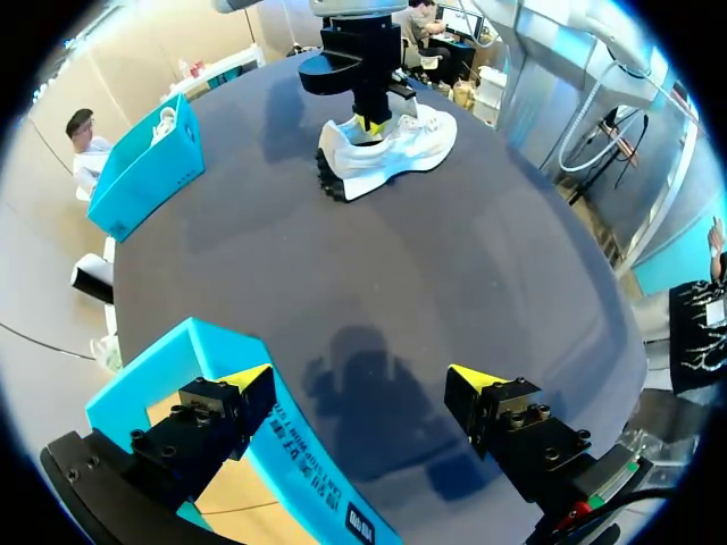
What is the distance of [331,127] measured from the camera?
267 mm

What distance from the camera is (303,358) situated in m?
0.285

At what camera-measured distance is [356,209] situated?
1.178 ft

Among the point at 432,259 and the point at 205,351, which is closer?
the point at 205,351

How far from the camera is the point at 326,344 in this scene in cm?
29.1

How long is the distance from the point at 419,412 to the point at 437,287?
0.166 meters

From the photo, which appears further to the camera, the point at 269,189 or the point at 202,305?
the point at 269,189

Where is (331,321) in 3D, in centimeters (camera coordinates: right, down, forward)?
(-3.9, 5.6, 30.1)

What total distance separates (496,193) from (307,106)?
0.490 m

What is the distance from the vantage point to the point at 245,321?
30.2cm

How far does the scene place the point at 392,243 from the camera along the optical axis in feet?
1.106

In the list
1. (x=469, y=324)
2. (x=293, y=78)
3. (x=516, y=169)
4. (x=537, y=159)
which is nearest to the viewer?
(x=469, y=324)

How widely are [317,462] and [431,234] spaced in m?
0.335

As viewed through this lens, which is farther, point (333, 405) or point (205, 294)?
point (205, 294)

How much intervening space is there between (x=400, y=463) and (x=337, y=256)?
294mm

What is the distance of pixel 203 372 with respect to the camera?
0.476ft

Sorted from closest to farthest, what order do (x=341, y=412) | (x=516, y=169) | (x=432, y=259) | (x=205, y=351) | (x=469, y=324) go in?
(x=205, y=351), (x=341, y=412), (x=469, y=324), (x=432, y=259), (x=516, y=169)

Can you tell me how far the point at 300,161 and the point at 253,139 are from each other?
171mm

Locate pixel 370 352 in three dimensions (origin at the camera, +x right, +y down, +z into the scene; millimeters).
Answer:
(11, 92, 287)

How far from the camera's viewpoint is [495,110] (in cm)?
140.0

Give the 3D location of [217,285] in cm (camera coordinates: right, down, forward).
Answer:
(-22.1, 1.2, 32.3)

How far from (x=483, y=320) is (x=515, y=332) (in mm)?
57

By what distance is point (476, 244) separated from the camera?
334mm
